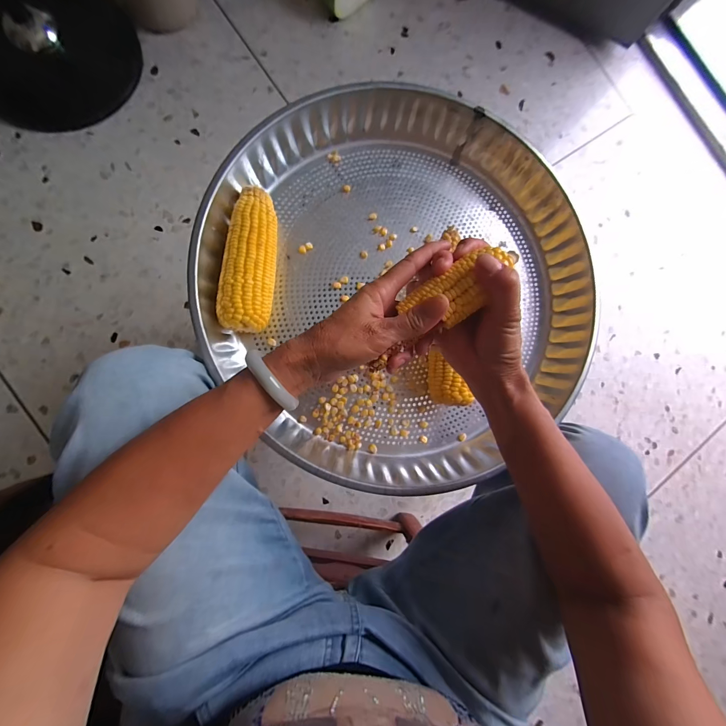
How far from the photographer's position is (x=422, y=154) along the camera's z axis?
0.458m

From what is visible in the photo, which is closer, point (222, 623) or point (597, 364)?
point (222, 623)

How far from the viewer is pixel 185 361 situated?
0.992 ft

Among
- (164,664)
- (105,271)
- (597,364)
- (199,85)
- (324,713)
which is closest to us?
(324,713)

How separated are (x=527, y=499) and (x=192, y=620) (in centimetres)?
32.7

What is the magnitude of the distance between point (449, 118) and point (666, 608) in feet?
1.864

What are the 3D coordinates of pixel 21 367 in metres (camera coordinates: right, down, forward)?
(-0.738, 0.009, 0.665)

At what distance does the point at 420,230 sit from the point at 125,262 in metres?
0.681

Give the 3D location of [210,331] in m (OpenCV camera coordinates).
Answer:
(-0.171, -0.036, 0.346)

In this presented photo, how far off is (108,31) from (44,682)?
1.165 meters

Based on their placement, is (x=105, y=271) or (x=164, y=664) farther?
(x=105, y=271)

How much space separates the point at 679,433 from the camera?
87.7cm

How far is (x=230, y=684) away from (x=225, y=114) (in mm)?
1047

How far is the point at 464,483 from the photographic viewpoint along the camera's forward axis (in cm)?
35.6

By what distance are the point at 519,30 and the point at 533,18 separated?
0.078 metres

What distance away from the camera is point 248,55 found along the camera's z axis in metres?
0.786

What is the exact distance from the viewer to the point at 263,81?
0.786 meters

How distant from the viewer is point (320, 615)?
0.318 m

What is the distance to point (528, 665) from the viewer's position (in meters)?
0.308

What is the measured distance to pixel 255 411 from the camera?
0.781 ft

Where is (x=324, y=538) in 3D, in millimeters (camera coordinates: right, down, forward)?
(-92, 416, 730)

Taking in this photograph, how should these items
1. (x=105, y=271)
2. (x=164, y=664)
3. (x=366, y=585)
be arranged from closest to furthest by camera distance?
(x=164, y=664)
(x=366, y=585)
(x=105, y=271)

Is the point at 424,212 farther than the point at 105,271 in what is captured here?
No
